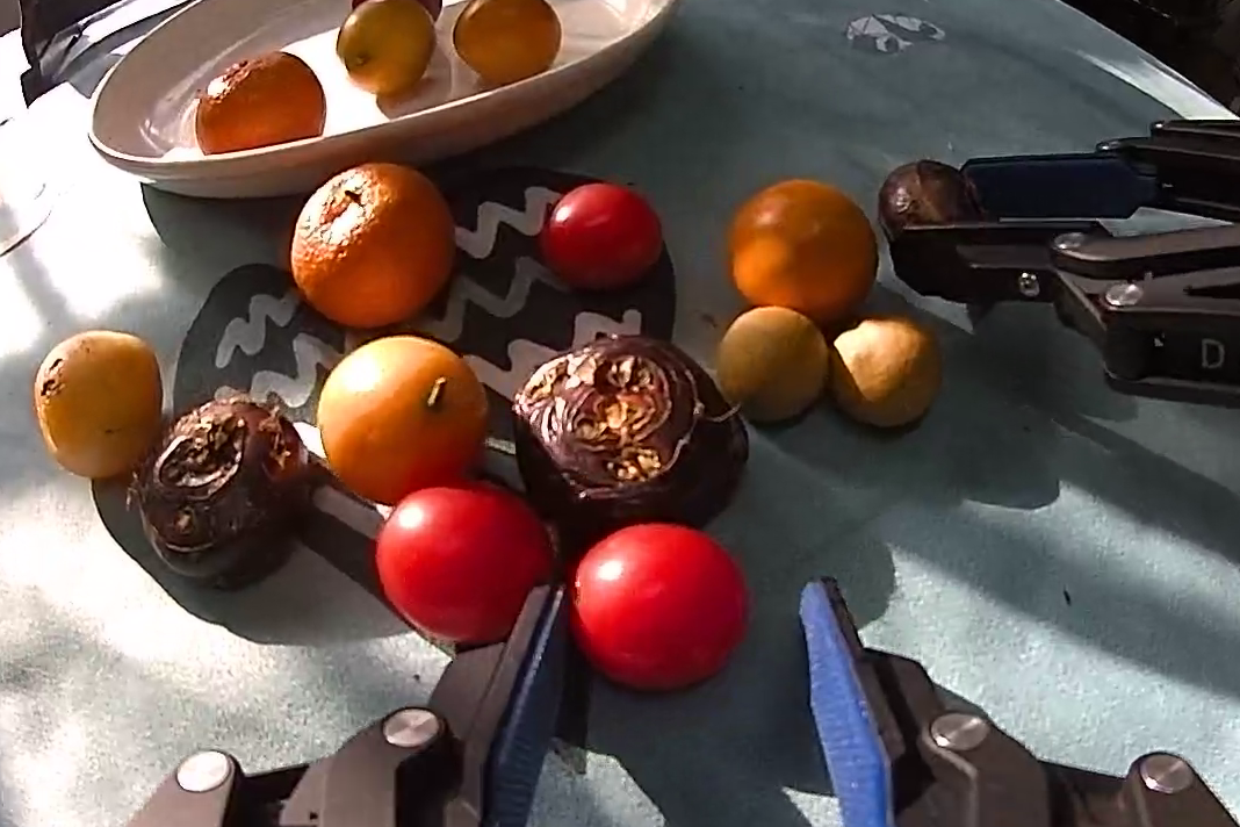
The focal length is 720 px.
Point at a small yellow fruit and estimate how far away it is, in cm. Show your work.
Location: (885, 375)
Opposite edges: (831, 372), (941, 372)
Span in the image = 941 - 831 = 110 px
Actual span ≈ 2.5 cm
Distance = focal length * actual span / span in the image = 720 * 2.5 / 110 = 16.4 cm
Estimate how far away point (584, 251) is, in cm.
17.6
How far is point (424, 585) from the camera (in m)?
0.113
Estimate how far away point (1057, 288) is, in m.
0.133
